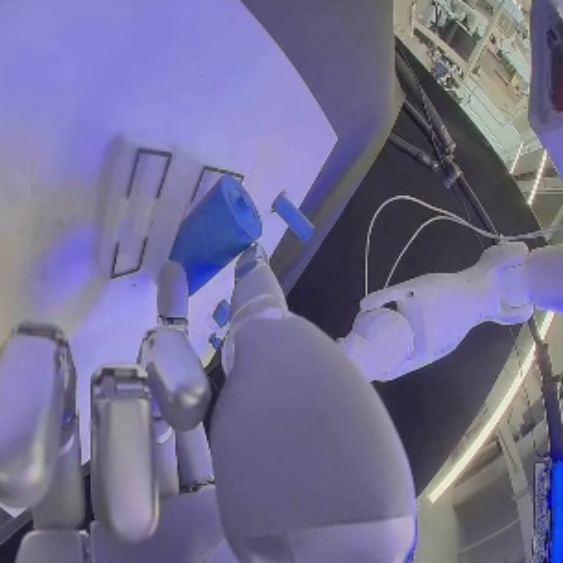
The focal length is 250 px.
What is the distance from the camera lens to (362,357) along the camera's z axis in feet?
1.135

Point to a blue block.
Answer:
(211, 231)

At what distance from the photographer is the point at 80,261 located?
9.3 cm

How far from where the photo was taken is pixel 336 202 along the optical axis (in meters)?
0.570

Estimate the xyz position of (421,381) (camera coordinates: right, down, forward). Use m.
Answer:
(0.581, 0.288, 0.912)

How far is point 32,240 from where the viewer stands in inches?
2.55

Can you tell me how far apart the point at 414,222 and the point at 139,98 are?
756mm

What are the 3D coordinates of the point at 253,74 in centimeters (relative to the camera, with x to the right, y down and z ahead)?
(-1.0, -9.7, 13.0)

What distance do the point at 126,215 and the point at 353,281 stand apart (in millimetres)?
748

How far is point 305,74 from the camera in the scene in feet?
0.571

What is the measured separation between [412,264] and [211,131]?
2.399 feet

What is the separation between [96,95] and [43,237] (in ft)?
0.163

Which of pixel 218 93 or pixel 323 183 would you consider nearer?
pixel 218 93

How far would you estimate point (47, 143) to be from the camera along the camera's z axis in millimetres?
56

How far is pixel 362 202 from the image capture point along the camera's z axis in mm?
729

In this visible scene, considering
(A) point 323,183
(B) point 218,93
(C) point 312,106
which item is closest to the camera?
(B) point 218,93

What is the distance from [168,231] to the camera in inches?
4.91

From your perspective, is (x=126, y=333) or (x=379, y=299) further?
(x=379, y=299)
